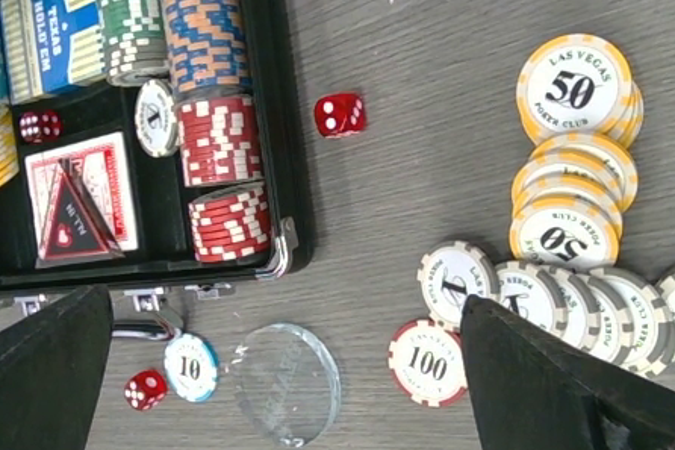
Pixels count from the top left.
How much further along its pointing direction must the tool tip go to reach the level of the red die at x=146, y=388?
9.3 cm

Tell me which way, left or right, the TCP should go for the red die at x=146, y=388.
left

